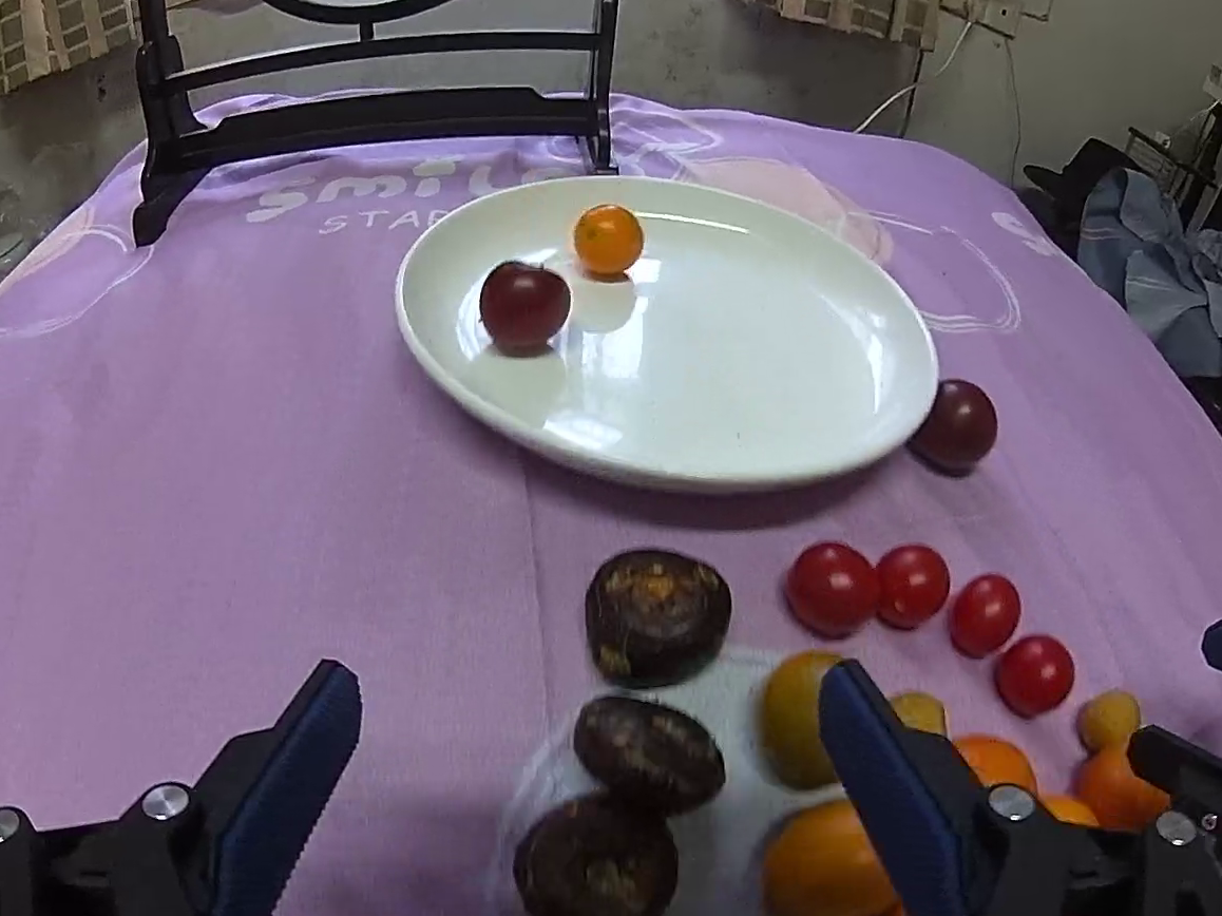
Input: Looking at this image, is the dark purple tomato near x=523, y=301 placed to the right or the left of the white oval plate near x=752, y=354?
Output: Left.
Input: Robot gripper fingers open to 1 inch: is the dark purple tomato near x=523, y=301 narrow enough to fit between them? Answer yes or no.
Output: No.
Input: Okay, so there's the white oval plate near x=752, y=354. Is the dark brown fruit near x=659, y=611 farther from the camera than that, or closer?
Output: Closer.
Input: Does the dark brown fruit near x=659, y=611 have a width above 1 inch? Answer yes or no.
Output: Yes.
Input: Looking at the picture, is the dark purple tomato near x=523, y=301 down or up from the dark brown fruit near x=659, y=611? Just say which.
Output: Up.
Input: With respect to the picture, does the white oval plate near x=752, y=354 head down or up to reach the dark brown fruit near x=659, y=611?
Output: Down.
